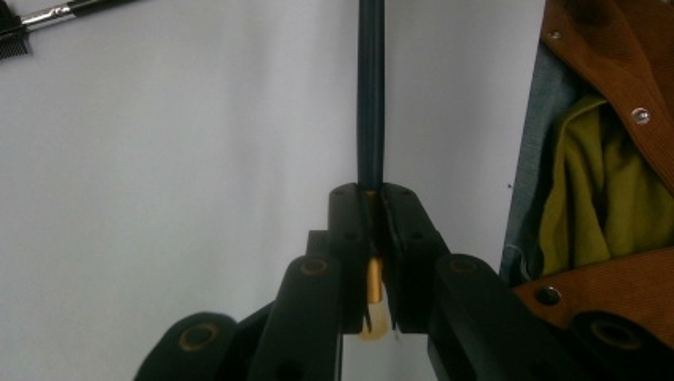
- At what distance from the camera does the spot at pixel (569,121) appear (inches)? Roughly is fine.
- About 9 inches
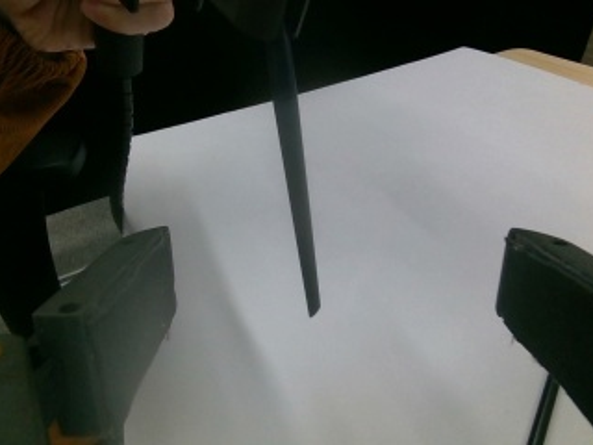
- At what distance from the camera does the spot at pixel (321,390) appear (inches)? Roughly is fine.
- About 8 inches
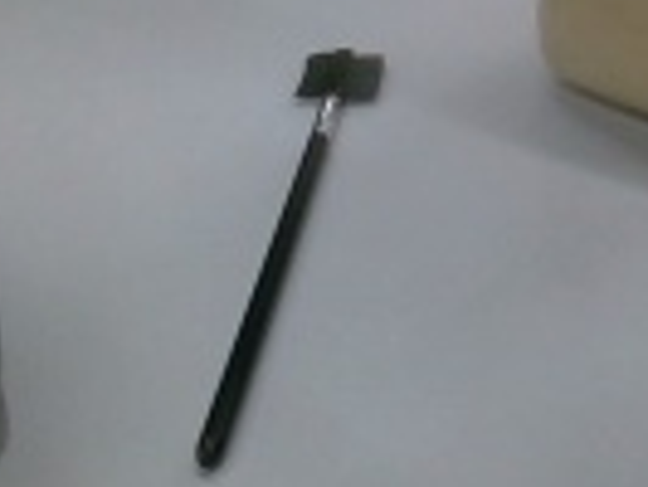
- At what distance from the camera does the spot at pixel (226,430) appear (inches)? Roughly is fine.
- About 9 inches
